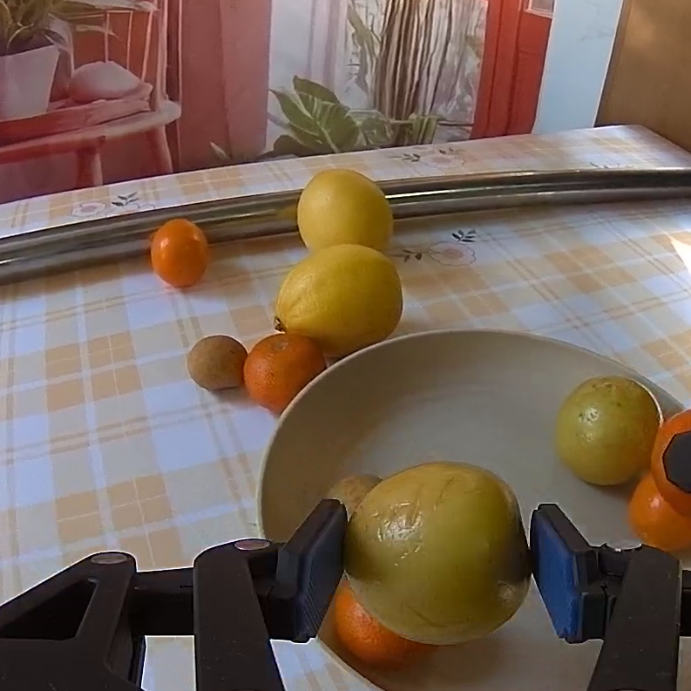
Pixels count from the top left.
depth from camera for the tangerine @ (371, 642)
18.9 cm
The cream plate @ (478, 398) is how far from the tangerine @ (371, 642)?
14.2 cm
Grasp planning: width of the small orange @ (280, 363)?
3.6 cm
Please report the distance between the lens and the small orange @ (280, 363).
27.8 cm
